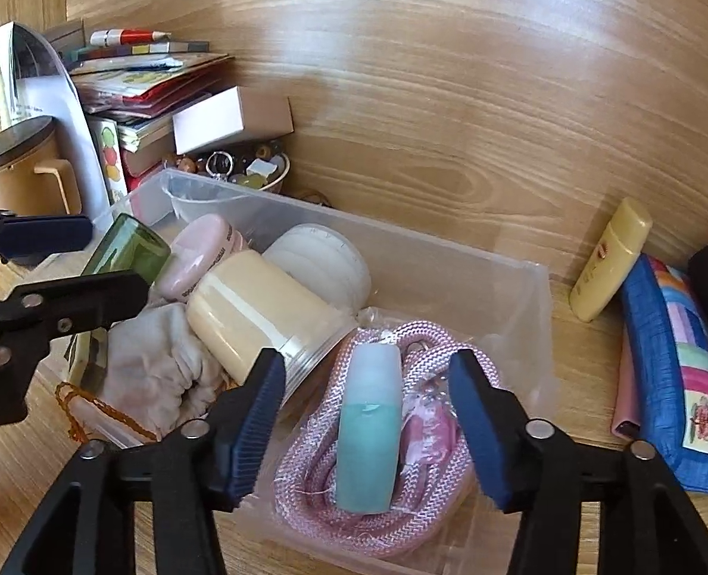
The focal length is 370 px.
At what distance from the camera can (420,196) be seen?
300 mm

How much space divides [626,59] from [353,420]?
0.29 metres

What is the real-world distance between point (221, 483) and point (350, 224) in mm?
159

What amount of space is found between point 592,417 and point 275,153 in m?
0.31

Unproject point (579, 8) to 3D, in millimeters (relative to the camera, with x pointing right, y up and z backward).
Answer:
(153, 188, -160)

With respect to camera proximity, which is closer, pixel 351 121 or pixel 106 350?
pixel 106 350

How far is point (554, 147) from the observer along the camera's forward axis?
234 mm

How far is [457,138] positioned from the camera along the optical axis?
26.0 cm

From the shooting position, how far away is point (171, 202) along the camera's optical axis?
0.25 meters

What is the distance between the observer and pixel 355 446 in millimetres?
135

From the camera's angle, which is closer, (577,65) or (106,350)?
(106,350)

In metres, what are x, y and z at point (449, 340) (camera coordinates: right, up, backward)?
(0.045, -0.025, -0.169)

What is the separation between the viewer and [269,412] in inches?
3.78

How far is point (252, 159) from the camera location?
0.895 ft

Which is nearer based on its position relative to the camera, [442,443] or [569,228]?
[442,443]

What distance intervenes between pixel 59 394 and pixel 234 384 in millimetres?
88

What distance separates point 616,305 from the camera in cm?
27.9

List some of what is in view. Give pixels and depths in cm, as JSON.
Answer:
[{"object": "teal bottle", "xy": [368, 432], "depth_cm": 13.6}]
